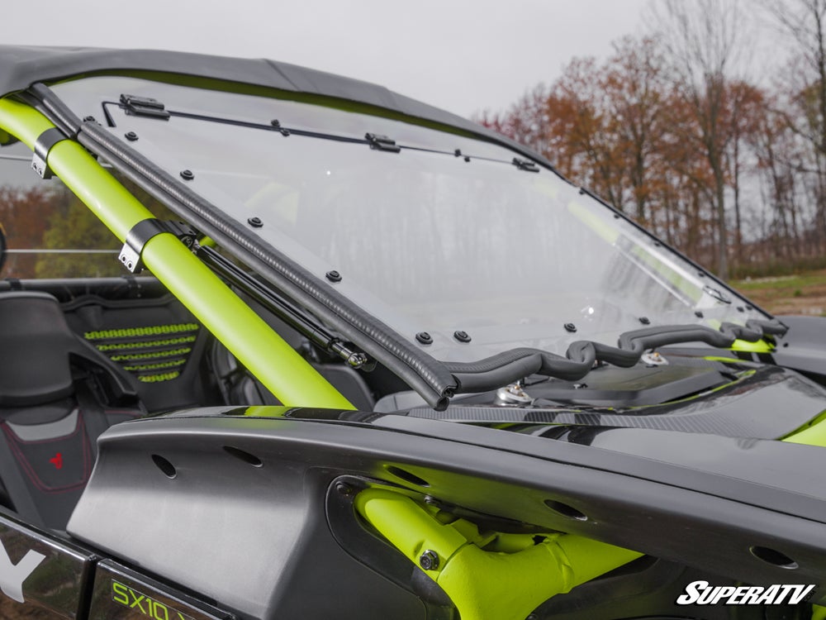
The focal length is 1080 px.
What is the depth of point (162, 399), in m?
2.178
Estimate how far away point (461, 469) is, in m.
1.025
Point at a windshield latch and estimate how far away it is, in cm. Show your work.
Pixel: (144, 107)
Opposite edges: (121, 100), (168, 113)
Apparent span = sqrt((168 - 121)^2 + (113 - 100)^2) = 49 px
Actual span: about 7.0 cm
Depth = focal length * actual span / apparent span = 1080 * 7.0 / 49 = 154.3 cm
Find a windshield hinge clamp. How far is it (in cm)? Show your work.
Pixel: (147, 234)
Opposite edges: (118, 255), (186, 224)
Apparent span = sqrt((186 - 118)^2 + (255 - 224)^2) = 75 px
Actual span: about 9.3 cm
Depth = focal length * actual span / apparent span = 1080 * 9.3 / 75 = 133.9 cm
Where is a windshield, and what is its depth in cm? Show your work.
Pixel: (415, 221)
Opposite edges: (59, 92), (762, 315)
Apparent span = sqrt((762 - 59)^2 + (315 - 92)^2) = 738 px
Actual span: about 113.0 cm
Depth = focal length * actual span / apparent span = 1080 * 113.0 / 738 = 165.4 cm
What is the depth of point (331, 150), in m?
1.685
